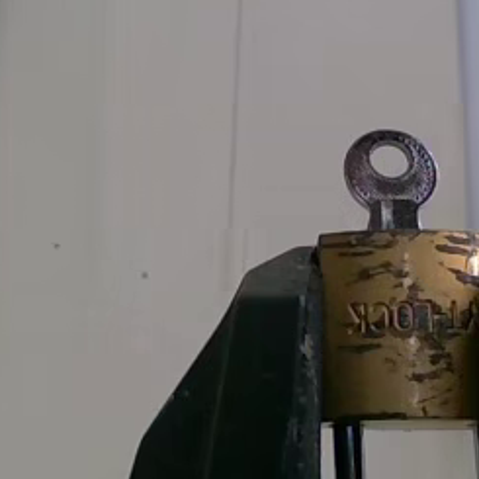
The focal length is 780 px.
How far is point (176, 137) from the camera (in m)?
0.303
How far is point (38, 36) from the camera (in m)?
0.241
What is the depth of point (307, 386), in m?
0.071
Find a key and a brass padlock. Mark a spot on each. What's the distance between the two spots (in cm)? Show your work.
Key: pixel (391, 174), depth ≈ 11.0 cm
Brass padlock: pixel (403, 325), depth ≈ 9.1 cm
Difference across the image ≈ 1.8 cm
Depth difference = 11.0 - 9.1 = 1.9 cm
Total distance = sqrt(difference across the image^2 + depth difference^2) = sqrt(1.8^2 + 1.9^2) = 2.6 cm
